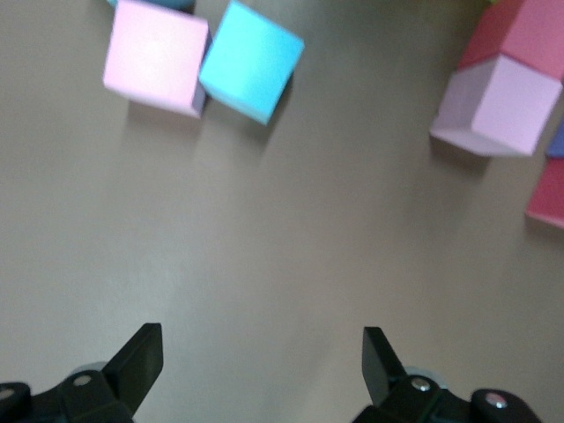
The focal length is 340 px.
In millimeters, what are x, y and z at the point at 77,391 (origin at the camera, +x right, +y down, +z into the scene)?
(-62, 53, 101)

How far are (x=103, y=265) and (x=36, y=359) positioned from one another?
0.118 m

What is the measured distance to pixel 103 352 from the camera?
1.101ft

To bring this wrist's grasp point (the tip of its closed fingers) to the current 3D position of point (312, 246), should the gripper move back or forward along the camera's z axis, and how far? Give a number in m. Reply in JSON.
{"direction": "forward", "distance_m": 0.173}

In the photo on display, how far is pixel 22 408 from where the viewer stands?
0.098 meters

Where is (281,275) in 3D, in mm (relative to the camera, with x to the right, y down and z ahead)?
(-3, 59, 339)

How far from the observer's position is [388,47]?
31.2 centimetres

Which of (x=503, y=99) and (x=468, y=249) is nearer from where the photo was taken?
(x=503, y=99)

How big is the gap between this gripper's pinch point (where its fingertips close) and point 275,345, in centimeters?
20.0

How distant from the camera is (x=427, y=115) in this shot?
32.6 cm

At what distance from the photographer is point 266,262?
336 mm

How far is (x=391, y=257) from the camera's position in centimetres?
34.7

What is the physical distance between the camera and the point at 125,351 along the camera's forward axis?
126 millimetres

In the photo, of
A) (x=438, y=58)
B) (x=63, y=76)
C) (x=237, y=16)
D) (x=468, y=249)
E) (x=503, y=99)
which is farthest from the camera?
(x=468, y=249)

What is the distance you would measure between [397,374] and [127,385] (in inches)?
3.70

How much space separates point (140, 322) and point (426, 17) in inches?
15.62

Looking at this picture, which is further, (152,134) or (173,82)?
(152,134)

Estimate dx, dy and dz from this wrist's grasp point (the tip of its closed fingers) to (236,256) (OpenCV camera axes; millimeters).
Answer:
(-36, -23, 168)

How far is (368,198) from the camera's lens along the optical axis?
1.097ft

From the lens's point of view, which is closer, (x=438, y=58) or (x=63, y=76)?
(x=63, y=76)

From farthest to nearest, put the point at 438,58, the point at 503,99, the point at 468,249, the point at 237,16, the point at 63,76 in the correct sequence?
the point at 468,249
the point at 438,58
the point at 63,76
the point at 503,99
the point at 237,16

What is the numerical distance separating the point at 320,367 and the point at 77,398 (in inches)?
11.78

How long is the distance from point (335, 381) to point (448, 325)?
0.447 feet

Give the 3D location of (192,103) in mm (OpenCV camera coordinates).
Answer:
(-68, -83, 253)

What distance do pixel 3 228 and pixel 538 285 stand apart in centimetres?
53.9

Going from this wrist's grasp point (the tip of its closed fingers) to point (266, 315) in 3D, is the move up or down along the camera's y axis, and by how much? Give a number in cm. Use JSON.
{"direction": "down", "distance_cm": 3.9}

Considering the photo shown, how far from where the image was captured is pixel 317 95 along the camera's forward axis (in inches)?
12.36
